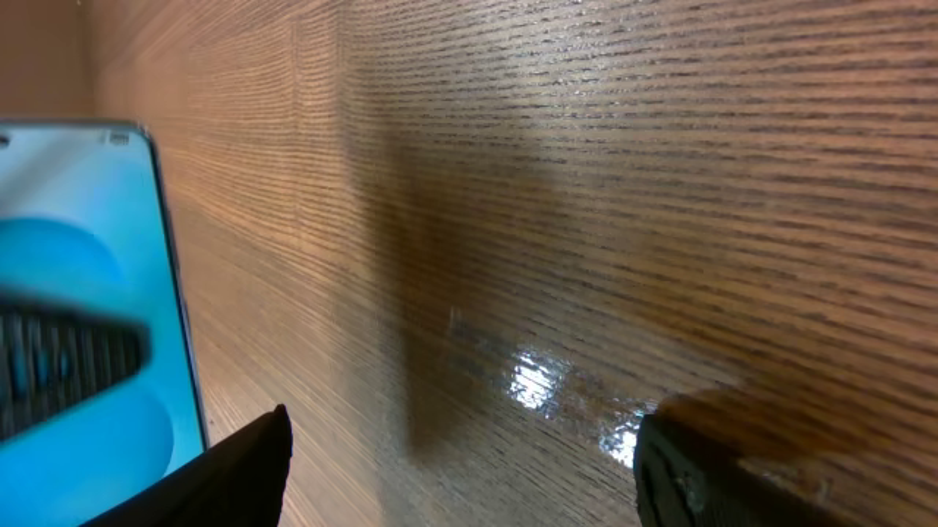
- the phone offset left or right of the jaws: Left by 4.0 inches.
- forward gap from the gripper tips along the gripper's pointing direction to the phone: 1.2 inches.
